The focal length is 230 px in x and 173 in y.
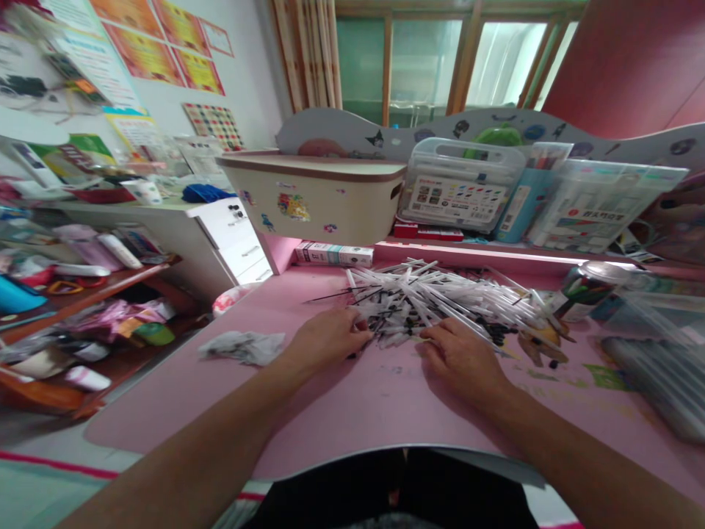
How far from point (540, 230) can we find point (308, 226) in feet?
1.14

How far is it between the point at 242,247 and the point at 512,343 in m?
1.10

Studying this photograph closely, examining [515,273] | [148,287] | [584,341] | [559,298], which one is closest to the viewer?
[584,341]

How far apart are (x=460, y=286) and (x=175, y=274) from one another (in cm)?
123.6

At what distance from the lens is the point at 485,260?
1.611 feet

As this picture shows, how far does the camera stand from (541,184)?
27.9 centimetres

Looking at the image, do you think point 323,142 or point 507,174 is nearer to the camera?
point 507,174

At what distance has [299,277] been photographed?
1.732 feet

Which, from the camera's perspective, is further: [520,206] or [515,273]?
[515,273]

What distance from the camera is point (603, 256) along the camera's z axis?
290 mm

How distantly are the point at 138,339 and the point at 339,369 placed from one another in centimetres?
114.6

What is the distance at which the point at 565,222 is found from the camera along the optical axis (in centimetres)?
27.3

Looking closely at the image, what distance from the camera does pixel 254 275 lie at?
1.23 m

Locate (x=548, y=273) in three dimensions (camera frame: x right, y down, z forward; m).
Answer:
(0.438, 0.027, 0.441)

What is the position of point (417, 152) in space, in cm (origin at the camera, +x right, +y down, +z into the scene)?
(9.5, -21.8, 31.8)

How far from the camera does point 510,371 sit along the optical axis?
28.0 cm

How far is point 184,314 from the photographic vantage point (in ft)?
3.96

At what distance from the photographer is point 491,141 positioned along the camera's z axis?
310mm

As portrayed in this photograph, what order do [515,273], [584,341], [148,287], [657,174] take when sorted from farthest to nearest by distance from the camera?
[148,287] → [515,273] → [584,341] → [657,174]

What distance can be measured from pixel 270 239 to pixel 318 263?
0.14 metres

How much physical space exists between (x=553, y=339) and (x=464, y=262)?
257mm

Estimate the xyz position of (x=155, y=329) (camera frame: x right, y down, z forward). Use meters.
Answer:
(-0.766, 0.345, 1.075)
